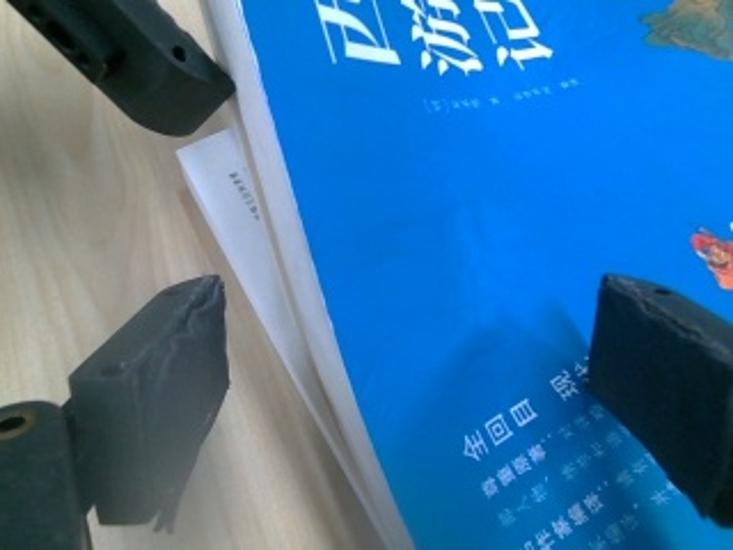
deeper of point (138, 287) and point (509, 425) = point (138, 287)
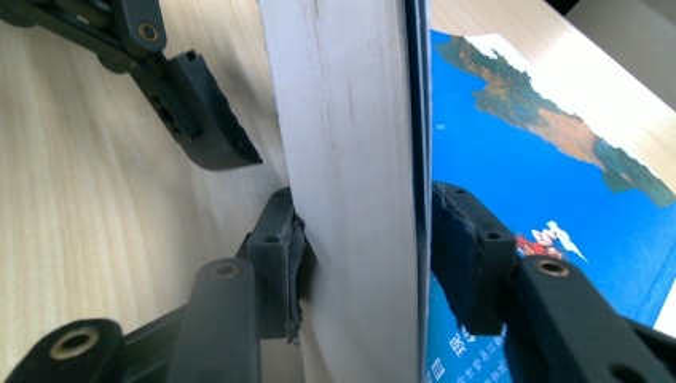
deeper of point (662, 117) and point (362, 39) = point (662, 117)
